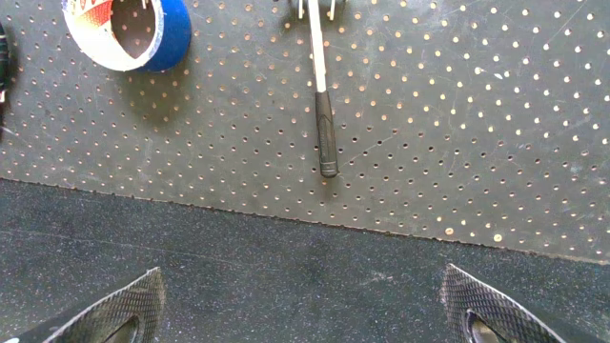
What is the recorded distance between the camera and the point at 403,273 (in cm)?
30.7

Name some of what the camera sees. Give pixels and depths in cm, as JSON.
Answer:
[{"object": "blue tape roll", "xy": [129, 33], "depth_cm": 31.8}]

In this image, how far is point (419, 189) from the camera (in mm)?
332

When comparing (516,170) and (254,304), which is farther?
(516,170)

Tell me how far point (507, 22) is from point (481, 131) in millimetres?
96

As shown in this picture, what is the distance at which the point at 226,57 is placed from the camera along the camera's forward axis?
0.31m

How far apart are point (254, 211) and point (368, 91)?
7.42 inches

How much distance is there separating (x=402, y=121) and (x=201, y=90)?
21.0 cm

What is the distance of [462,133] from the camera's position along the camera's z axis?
30.4cm

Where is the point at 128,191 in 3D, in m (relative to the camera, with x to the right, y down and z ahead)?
(-0.221, 0.021, 0.392)

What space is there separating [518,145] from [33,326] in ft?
1.46

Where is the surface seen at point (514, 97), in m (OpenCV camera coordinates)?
(0.194, -0.071, 0.285)

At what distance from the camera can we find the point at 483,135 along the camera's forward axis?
0.30 meters

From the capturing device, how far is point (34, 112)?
14.47 inches

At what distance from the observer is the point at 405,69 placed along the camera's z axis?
11.43 inches

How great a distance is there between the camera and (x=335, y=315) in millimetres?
262

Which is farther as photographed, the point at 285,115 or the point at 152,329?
the point at 285,115

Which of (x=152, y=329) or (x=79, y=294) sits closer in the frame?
(x=152, y=329)
